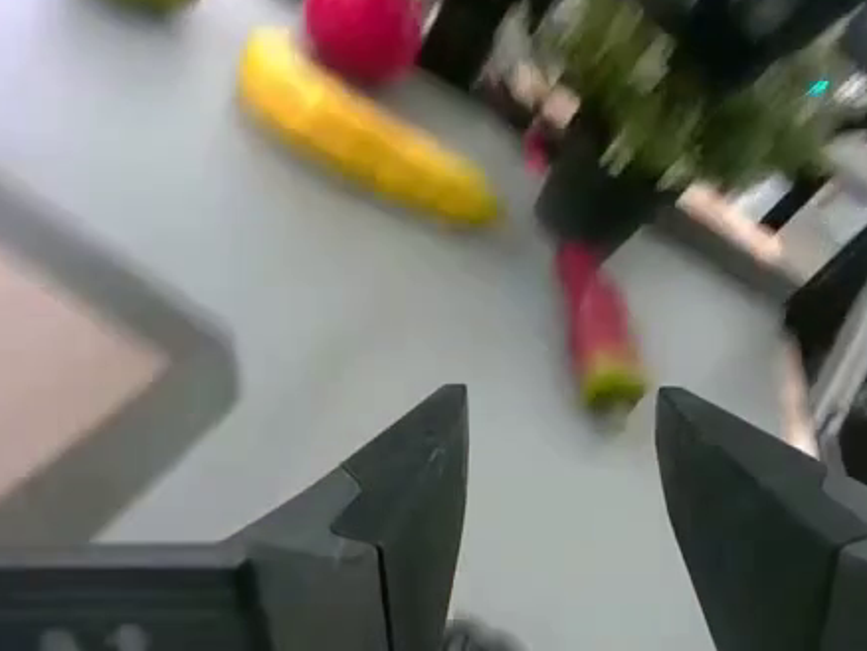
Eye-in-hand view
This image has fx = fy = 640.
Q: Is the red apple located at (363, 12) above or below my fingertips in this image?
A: above
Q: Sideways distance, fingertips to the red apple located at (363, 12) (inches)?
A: 4.0 left
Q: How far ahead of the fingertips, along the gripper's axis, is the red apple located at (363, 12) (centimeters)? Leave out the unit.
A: 34.3
